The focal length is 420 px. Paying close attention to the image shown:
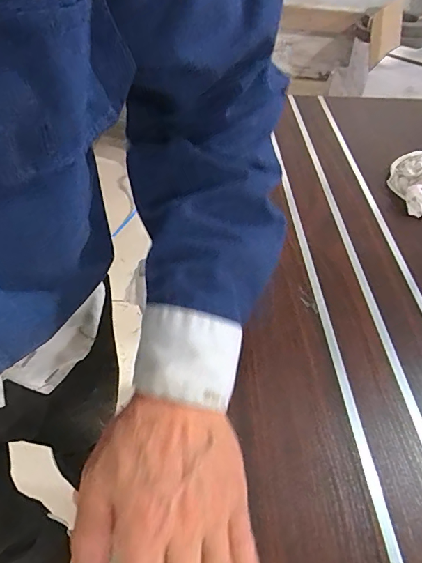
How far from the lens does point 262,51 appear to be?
0.260m

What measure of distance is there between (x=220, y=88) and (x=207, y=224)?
0.270ft

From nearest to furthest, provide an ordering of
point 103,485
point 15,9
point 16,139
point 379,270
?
point 15,9, point 16,139, point 103,485, point 379,270

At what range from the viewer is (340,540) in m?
0.263

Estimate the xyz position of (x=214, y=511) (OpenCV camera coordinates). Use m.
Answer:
(0.002, 0.134, 0.239)

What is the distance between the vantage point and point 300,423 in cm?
31.3

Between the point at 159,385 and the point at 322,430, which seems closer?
the point at 159,385

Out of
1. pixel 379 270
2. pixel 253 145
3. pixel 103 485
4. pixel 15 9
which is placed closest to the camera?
pixel 15 9

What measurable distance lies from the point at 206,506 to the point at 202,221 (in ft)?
0.564

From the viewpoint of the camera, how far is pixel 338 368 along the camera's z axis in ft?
1.149

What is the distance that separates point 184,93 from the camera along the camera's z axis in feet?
0.828

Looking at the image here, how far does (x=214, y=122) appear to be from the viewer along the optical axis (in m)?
0.267

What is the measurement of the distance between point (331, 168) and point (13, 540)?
0.698 m

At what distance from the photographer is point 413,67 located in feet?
5.421

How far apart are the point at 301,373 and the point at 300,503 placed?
100mm

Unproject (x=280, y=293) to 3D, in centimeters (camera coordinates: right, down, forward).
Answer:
(6.7, 1.2, 39.4)

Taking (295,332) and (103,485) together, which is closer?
(103,485)

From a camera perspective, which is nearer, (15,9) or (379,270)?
(15,9)

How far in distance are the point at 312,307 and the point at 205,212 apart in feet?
0.555

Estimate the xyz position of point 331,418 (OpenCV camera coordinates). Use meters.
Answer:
(0.093, 0.106, 0.316)

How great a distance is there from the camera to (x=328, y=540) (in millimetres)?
263

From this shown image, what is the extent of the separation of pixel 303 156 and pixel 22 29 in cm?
45.7

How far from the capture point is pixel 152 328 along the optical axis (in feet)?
0.915
